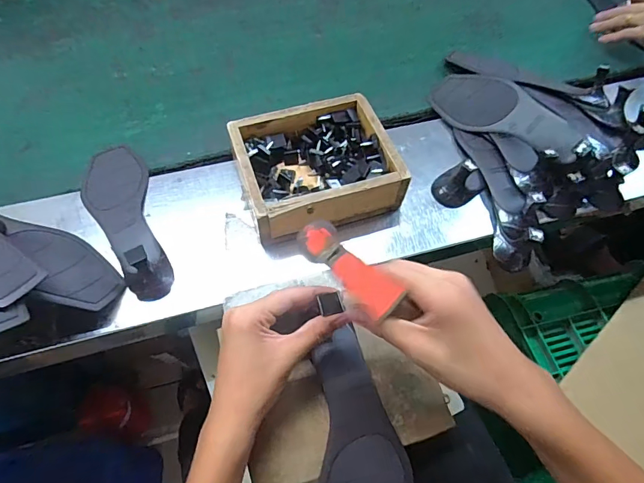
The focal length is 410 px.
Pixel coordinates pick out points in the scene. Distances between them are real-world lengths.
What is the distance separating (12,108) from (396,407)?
28.28 inches

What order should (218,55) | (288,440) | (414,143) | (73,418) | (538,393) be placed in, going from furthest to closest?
1. (73,418)
2. (218,55)
3. (414,143)
4. (288,440)
5. (538,393)

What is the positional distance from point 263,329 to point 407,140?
368mm

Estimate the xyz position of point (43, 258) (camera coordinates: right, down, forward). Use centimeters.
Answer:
(-27.0, 1.6, 39.0)

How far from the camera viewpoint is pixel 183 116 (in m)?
0.620

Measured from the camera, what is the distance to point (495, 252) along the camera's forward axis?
1.637ft

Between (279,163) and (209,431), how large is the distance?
32.0 cm

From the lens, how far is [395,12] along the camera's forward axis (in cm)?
76.2

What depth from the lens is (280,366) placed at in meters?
0.326

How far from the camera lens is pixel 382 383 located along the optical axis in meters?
0.380

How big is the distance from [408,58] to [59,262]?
0.616m

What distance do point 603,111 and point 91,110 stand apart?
74.4cm

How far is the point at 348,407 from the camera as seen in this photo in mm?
370

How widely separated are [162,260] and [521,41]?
26.88 inches

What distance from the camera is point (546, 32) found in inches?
28.36

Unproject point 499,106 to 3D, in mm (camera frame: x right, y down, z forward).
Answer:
(236, -180, 558)

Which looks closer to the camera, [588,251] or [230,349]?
[230,349]

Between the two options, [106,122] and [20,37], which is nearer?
[106,122]

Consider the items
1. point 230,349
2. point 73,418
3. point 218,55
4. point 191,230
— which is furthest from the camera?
point 73,418

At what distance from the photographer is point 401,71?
69.9 cm

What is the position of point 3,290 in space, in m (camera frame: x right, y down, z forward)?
(-0.270, 0.042, 0.340)

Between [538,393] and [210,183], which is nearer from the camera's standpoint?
[538,393]

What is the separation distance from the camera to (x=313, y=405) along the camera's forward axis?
0.367 m
